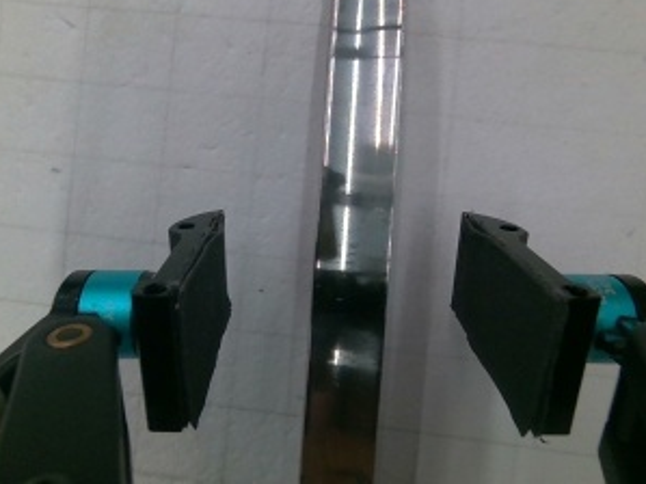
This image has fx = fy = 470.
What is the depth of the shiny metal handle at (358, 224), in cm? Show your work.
Actual span ≈ 1.3 cm
Opposite edges: (319, 222), (390, 227)
Apparent span = sqrt((390 - 319)^2 + (227 - 222)^2) = 71 px
Distance from the camera = focal length * actual span / apparent span = 470 * 1.3 / 71 = 8.6 cm
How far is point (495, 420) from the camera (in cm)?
11.6
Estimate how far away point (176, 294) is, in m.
0.068
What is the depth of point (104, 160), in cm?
12.2
